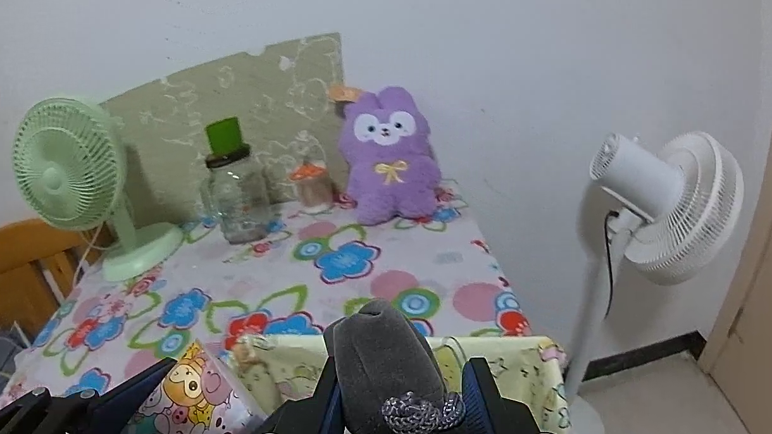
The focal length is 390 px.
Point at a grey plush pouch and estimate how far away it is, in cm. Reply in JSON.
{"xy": [403, 417], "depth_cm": 9.9}
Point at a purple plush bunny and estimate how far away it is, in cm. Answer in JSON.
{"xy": [385, 138], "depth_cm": 53.7}
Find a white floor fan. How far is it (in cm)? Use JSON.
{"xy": [681, 195], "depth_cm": 51.7}
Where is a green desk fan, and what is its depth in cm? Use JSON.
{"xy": [80, 180], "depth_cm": 38.6}
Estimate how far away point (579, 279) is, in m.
0.859
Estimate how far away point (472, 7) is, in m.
0.528
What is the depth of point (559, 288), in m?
0.867
